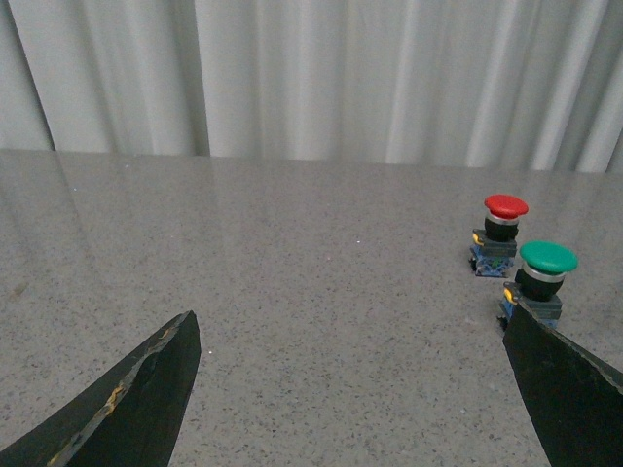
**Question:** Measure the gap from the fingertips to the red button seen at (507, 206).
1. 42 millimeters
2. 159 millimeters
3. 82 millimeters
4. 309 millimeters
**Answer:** 4

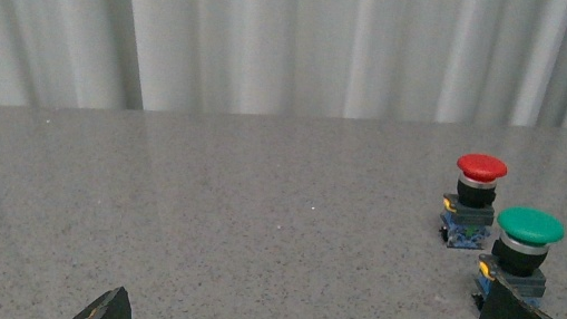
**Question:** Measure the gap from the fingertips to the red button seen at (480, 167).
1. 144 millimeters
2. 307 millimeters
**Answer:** 2

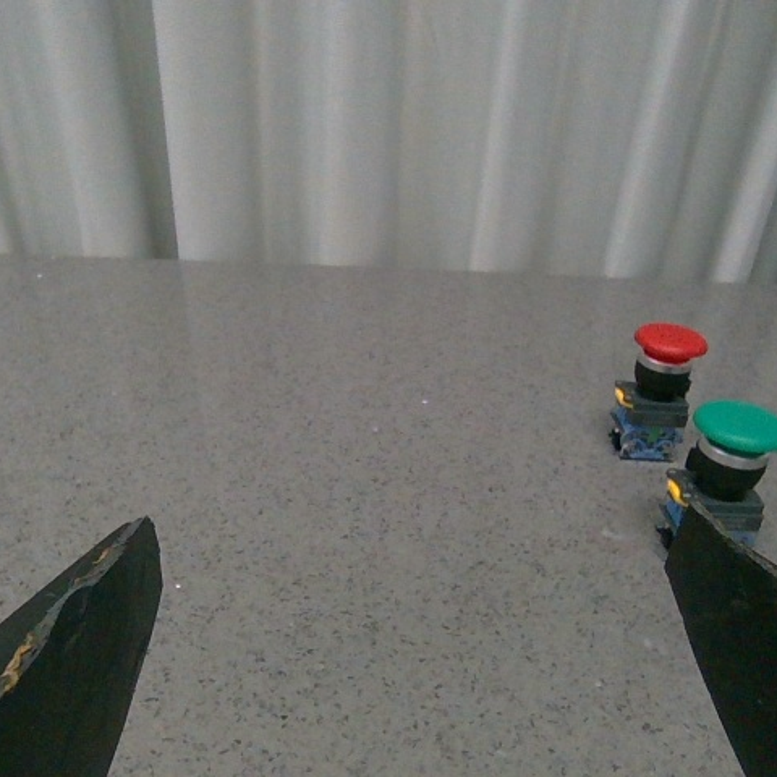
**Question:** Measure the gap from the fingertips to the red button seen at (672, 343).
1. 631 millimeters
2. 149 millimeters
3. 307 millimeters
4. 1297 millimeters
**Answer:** 3

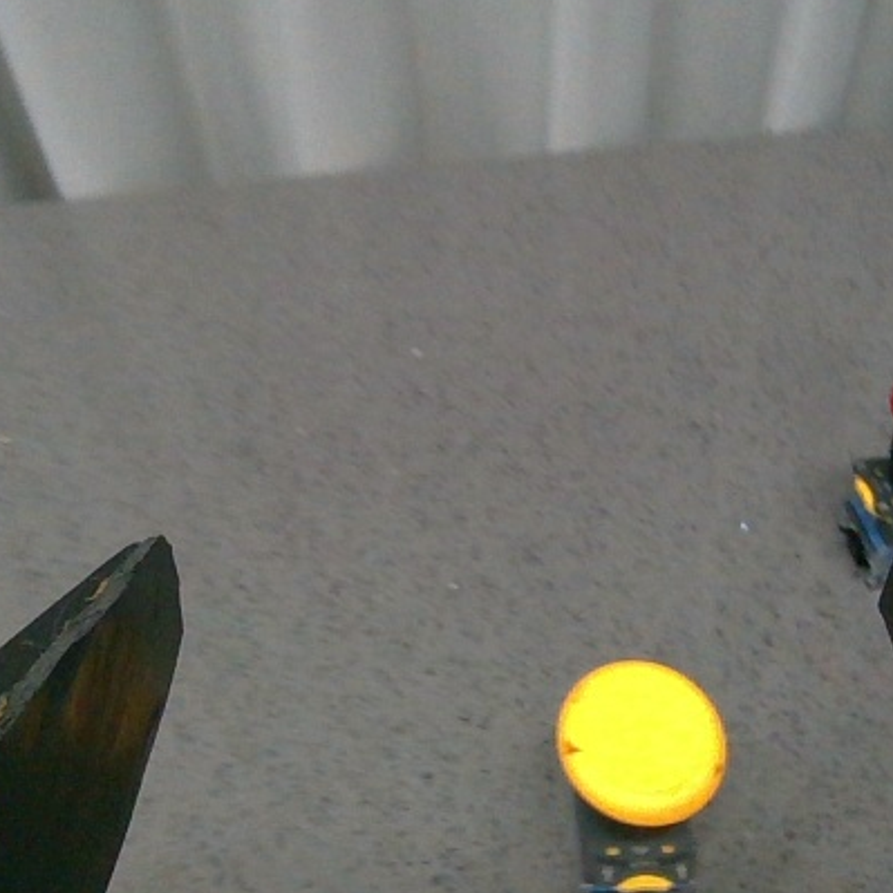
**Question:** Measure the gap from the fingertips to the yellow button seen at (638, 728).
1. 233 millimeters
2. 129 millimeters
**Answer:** 2

